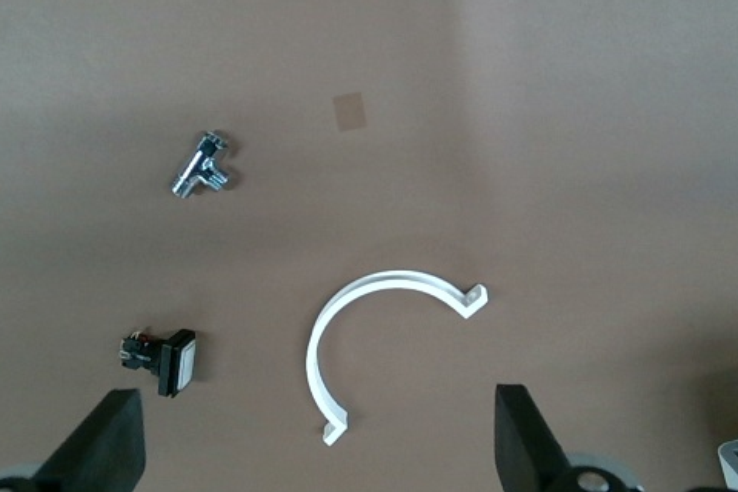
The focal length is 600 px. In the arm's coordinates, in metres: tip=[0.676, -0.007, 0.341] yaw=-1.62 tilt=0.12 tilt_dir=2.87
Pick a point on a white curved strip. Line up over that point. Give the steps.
White curved strip: at (432, 285)
Where the gripper would land: (358, 162)
Gap right in the picture ~ 0.061 m
Gap up in the picture ~ -0.108 m
Picture right, in the arm's axes = (cos(yaw), sin(yaw)) = (cos(-1.62), sin(-1.62)) = (-0.049, -0.999)
Picture up, in the arm's axes = (-sin(yaw), cos(yaw)) = (0.999, -0.049)
Move = gap right * picture right + gap up * picture up = 0.061 * (-0.049, -0.999) + (-0.108) * (0.999, -0.049) = (-0.111, -0.056) m
Goal = tip + move = (0.676, -0.007) + (-0.111, -0.056) = (0.565, -0.063) m
Length of the move = sqrt((-0.111)**2 + (-0.056)**2) = 0.124 m
Lined up already (within 0.02 m)? 0.124 >= 0.02, so no
